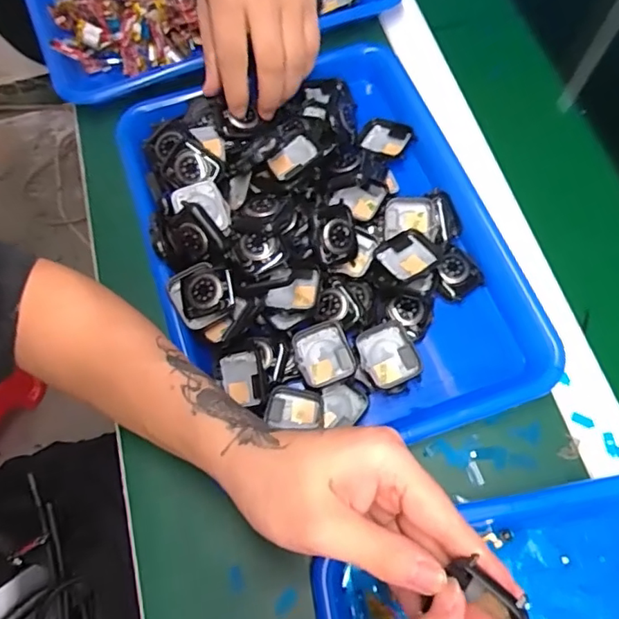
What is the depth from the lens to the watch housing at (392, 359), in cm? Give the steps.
Edges: (373, 326), (400, 385)
Actual size across the view ≈ 4.4 cm
Apparent size = sqrt((400 - 373)^2 + (385 - 326)^2) = 65 px
Focal length ≈ 540 px
Distance = focal length * actual size / apparent size = 540 * 4.4 / 65 = 36.6 cm
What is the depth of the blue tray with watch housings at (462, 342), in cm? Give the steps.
Edges: (324, 53), (448, 430)
Actual size across the view ≈ 30.1 cm
Apparent size = sqrt((448 - 324)^2 + (430 - 53)^2) = 397 px
Distance = focal length * actual size / apparent size = 540 * 30.1 / 397 = 40.9 cm
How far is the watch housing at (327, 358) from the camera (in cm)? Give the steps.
Edges: (312, 326), (334, 383)
Actual size across the view ≈ 4.2 cm
Apparent size = sqrt((334 - 312)^2 + (383 - 326)^2) = 61 px
Distance = focal length * actual size / apparent size = 540 * 4.2 / 61 = 37.2 cm
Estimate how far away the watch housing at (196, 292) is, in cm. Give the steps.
Edges: (173, 305), (230, 276)
Actual size across the view ≈ 4.5 cm
Apparent size = sqrt((230 - 173)^2 + (305 - 276)^2) = 64 px
Distance = focal length * actual size / apparent size = 540 * 4.5 / 64 = 38.0 cm
